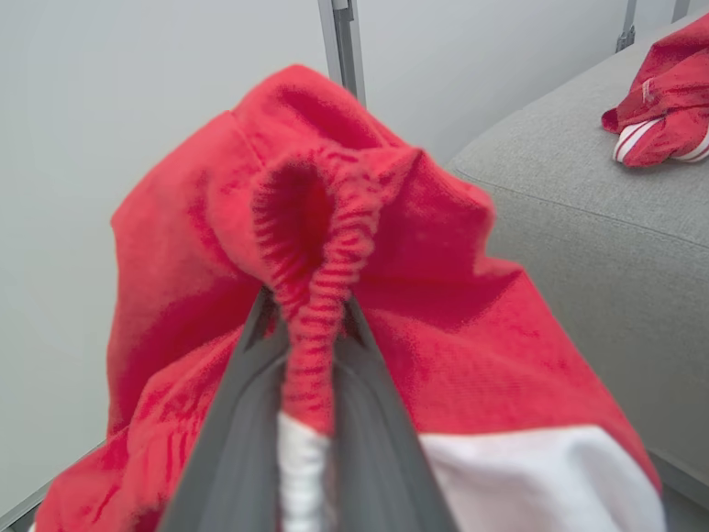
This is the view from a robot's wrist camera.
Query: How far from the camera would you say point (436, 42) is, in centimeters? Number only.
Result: 79.8
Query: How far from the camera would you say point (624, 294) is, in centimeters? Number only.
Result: 40.8
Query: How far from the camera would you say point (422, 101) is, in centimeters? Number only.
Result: 83.7
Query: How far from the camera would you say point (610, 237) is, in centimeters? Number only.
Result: 41.1
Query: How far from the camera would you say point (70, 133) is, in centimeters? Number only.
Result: 43.5
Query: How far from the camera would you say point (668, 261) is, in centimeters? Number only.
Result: 38.0
